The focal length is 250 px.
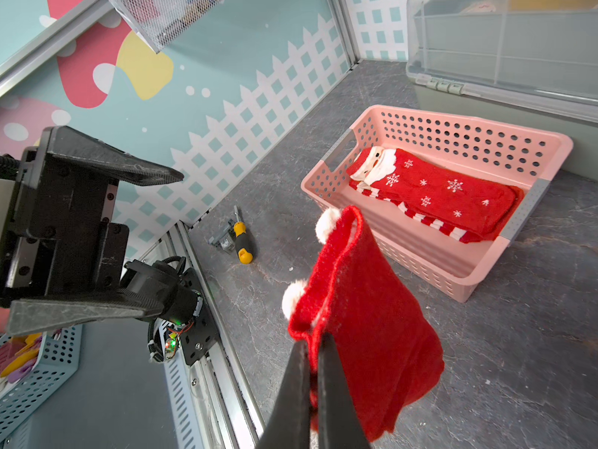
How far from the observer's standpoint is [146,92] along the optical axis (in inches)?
22.81

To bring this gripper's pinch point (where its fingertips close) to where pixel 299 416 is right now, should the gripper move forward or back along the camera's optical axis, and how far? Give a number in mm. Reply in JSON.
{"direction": "back", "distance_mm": 33}

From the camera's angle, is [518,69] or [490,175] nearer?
[518,69]

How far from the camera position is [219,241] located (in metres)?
0.580

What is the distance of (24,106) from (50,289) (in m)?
0.537

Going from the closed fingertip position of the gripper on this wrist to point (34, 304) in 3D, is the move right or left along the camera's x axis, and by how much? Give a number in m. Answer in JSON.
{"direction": "left", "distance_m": 0.165}

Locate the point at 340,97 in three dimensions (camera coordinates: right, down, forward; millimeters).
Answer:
(118, -336, 700)

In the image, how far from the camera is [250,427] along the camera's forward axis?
35.6 centimetres

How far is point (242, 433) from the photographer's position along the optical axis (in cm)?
35.7

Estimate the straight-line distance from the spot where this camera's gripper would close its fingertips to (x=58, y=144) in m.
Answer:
0.208

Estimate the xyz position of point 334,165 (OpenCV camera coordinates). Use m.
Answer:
(0.081, -0.124, 0.559)

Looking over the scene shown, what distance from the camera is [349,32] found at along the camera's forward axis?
29.63 inches

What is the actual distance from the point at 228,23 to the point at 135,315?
67.5 centimetres

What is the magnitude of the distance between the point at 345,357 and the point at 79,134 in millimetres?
216

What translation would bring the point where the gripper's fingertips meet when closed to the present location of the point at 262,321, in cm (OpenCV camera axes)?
(-6.7, 10.6, 34.0)

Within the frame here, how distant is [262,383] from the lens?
0.381 metres

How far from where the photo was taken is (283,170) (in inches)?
25.30

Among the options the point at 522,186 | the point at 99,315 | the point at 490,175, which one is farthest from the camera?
the point at 490,175

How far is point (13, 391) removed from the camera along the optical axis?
54.3 cm

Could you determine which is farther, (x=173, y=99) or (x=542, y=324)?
(x=173, y=99)

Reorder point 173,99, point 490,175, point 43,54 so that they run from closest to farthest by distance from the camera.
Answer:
1. point 490,175
2. point 43,54
3. point 173,99

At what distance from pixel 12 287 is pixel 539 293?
47.2 centimetres

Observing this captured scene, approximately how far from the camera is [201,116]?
0.662 metres

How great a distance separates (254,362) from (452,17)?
541mm

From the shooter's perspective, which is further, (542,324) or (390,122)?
(390,122)

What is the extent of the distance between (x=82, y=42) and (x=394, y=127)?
62.3cm

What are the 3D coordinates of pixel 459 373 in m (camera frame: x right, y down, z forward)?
(0.181, 0.155, 0.279)
